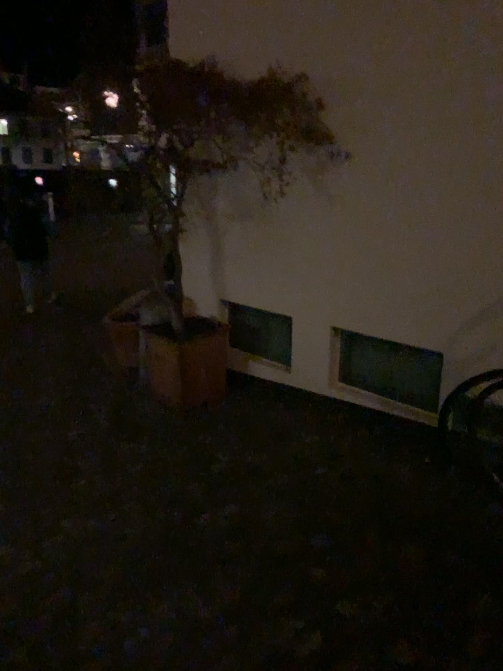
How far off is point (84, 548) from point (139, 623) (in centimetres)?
58

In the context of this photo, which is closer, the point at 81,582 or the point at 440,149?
the point at 81,582

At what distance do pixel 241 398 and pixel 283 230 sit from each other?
129cm

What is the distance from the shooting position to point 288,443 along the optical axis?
3.34 meters

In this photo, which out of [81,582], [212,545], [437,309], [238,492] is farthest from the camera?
[437,309]

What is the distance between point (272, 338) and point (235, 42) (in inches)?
80.8

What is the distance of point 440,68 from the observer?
2.72 m

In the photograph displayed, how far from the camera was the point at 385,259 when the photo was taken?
3186 mm

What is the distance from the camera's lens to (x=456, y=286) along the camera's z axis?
2895 mm

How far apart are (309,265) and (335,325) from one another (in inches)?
17.1

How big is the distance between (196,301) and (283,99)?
6.11ft

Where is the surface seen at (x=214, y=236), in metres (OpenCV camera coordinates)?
(-0.28, -0.72, 4.25)

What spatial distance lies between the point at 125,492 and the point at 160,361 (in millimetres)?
1274

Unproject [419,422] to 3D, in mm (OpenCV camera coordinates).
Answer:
(1035, 575, 3350)

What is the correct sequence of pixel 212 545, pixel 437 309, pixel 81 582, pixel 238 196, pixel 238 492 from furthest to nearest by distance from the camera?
pixel 238 196 > pixel 437 309 > pixel 238 492 > pixel 212 545 > pixel 81 582

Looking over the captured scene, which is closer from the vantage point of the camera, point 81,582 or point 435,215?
point 81,582

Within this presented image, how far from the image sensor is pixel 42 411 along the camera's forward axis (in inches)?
163

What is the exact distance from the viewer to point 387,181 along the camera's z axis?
307cm

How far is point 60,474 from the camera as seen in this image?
10.1 feet

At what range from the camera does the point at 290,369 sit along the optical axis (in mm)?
3967

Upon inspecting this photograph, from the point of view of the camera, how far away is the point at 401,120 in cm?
294

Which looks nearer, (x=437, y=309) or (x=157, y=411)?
(x=437, y=309)

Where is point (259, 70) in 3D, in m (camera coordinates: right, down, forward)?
(0.06, -1.68, 3.58)
